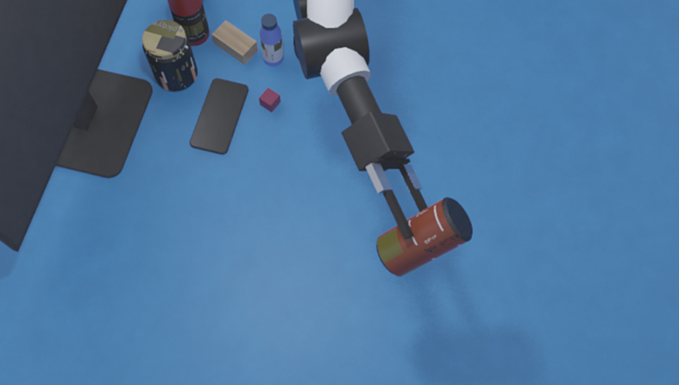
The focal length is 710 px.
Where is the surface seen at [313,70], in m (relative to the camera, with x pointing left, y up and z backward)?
(0.038, 0.177, -1.029)

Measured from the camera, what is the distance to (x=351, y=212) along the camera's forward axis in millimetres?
1344

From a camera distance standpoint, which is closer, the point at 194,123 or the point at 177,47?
the point at 177,47

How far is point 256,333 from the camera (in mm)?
1254

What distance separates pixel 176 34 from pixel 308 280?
52.0 centimetres

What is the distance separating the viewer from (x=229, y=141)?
1.384 meters

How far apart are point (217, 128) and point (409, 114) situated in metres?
0.381

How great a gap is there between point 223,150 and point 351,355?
46.0cm

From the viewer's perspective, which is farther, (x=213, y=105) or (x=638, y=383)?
(x=213, y=105)

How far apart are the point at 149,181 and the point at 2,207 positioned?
0.966 ft

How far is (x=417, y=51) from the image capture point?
1.481 m

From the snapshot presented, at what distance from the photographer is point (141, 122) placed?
140.1 cm

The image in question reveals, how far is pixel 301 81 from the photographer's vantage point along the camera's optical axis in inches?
56.98

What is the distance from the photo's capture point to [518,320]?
1274 millimetres

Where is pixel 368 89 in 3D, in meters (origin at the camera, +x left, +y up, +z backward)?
(-0.042, 0.148, -1.021)

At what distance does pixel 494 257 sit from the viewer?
1317mm

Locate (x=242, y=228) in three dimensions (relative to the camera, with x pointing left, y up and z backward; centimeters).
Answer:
(18.0, -6.7, -132.7)

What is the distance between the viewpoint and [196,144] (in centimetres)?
138.0

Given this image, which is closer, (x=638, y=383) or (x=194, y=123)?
(x=638, y=383)

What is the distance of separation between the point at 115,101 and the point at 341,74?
1.968ft

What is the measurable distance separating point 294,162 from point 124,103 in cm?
36.0
